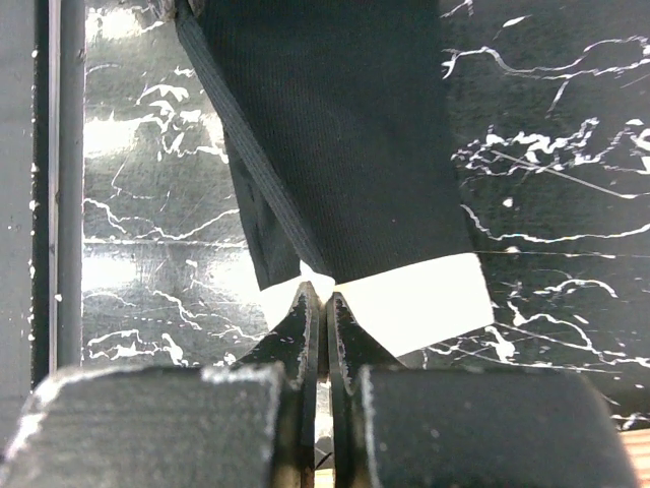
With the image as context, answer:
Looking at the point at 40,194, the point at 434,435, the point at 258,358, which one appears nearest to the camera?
the point at 434,435

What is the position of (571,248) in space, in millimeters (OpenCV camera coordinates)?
(133, 0, 217)

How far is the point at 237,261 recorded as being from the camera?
26.1 centimetres

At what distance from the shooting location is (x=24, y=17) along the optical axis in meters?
0.297

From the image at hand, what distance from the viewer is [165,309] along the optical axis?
27.3 cm

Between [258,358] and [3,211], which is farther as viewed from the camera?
[3,211]

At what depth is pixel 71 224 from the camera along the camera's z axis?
29.1 centimetres

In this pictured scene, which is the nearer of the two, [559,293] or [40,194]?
[559,293]

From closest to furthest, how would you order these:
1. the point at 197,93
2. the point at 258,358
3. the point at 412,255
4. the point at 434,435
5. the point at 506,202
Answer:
1. the point at 434,435
2. the point at 258,358
3. the point at 412,255
4. the point at 506,202
5. the point at 197,93

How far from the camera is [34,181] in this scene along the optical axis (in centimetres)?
29.7

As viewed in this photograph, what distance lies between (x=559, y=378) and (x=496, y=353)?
21.1 centimetres

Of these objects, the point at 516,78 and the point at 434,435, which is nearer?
the point at 434,435

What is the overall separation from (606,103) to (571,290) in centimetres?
10.3

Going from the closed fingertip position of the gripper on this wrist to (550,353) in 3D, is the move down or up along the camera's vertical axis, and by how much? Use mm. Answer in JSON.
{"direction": "down", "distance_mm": 39}

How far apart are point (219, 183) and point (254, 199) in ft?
0.103

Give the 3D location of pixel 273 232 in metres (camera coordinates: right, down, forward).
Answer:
(-0.033, -0.010, 0.240)

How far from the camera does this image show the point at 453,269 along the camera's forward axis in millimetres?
212

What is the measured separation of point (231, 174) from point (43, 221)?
16.1cm

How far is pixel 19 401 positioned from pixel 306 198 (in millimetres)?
289

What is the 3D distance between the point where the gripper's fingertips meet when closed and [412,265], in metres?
0.070

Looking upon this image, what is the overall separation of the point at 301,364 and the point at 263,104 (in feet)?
0.440

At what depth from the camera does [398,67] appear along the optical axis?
0.730 feet

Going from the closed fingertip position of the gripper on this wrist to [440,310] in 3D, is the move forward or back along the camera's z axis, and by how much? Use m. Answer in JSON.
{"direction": "forward", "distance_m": 0.061}

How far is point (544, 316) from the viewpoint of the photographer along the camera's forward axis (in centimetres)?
22.0

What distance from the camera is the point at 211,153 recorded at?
0.868ft

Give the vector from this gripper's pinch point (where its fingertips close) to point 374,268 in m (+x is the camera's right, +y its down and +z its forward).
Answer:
(0.024, -0.009, 0.044)

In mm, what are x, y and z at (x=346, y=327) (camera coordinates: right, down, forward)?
(5, 21, 104)
